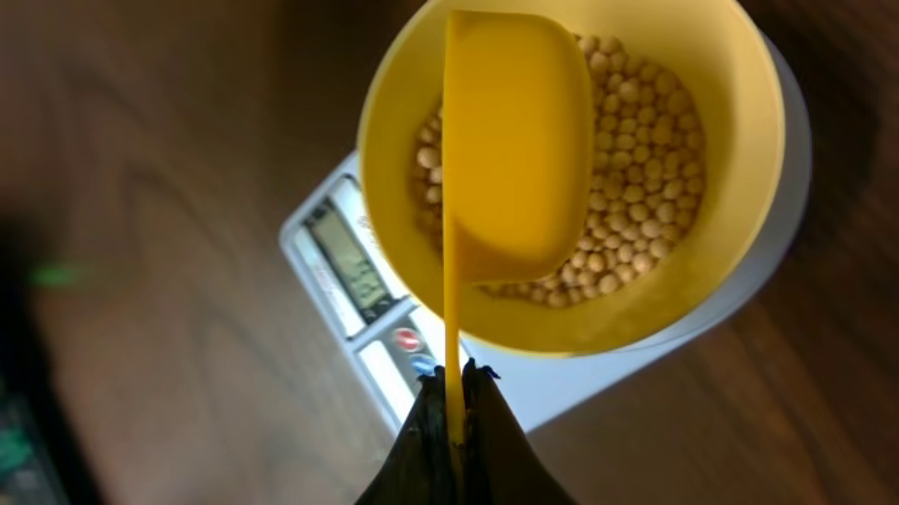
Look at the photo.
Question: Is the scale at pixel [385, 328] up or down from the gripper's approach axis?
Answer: down

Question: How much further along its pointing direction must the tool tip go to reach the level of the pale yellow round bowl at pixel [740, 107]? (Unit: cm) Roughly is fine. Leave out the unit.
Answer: 7

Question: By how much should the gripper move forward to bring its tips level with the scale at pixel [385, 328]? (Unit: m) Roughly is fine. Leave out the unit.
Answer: 0.12

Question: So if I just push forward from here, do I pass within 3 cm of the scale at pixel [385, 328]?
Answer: no

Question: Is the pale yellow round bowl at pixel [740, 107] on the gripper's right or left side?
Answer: right

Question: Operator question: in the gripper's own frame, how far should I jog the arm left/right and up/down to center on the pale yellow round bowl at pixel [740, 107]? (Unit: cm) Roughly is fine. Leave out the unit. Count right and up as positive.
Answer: [9, 5]

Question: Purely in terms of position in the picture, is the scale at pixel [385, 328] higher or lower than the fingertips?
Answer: higher

